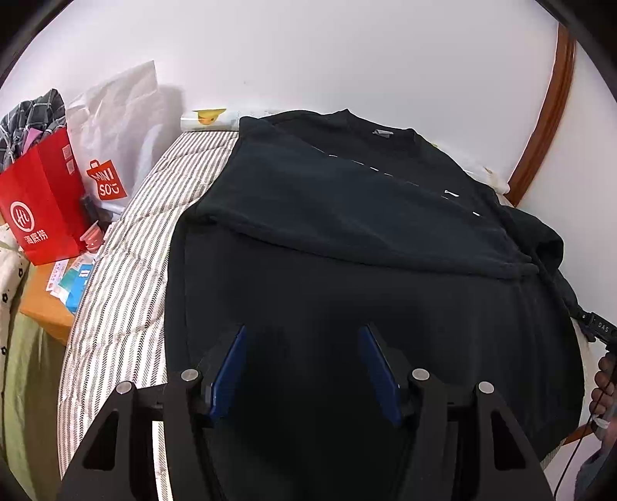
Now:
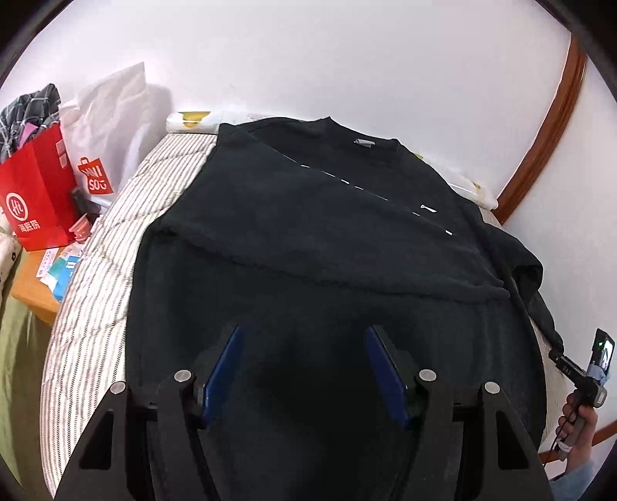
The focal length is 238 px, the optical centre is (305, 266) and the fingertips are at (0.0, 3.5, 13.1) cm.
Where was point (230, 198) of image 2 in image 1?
[268, 184]
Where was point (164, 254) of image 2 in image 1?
[203, 243]
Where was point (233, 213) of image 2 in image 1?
[275, 198]
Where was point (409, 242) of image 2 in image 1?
[445, 224]
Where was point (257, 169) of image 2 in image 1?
[289, 158]
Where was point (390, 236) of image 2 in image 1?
[428, 219]
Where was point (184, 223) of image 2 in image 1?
[224, 209]
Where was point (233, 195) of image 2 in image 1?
[270, 181]
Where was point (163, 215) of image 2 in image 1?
[196, 204]
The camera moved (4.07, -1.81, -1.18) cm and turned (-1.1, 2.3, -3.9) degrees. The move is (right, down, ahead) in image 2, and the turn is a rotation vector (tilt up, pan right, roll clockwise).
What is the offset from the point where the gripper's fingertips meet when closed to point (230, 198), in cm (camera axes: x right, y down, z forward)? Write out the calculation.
Same point in image 1: (268, 184)
Lens distortion: too large to triangulate
Depth by eye ≈ 25.1 cm
Right of the camera ≈ -8.4 cm
Down from the camera ≈ -7.7 cm
Offset = (right, down, depth) − fingertips = (-8.4, -7.7, 25.1) − (0.0, 3.5, 13.1) = (-8.4, -11.2, 12.0) cm
Is that point where the fingertips would close? no
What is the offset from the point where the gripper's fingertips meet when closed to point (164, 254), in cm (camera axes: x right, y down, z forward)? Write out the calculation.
Same point in image 1: (203, 243)
Lens distortion: too large to triangulate
Depth by eye ≈ 19.9 cm
Right of the camera ≈ -13.4 cm
Down from the camera ≈ -1.2 cm
Offset = (right, down, depth) − fingertips = (-13.4, -1.2, 19.9) − (0.0, 3.5, 13.1) = (-13.4, -4.7, 6.8) cm
Is that point where the fingertips would close? no
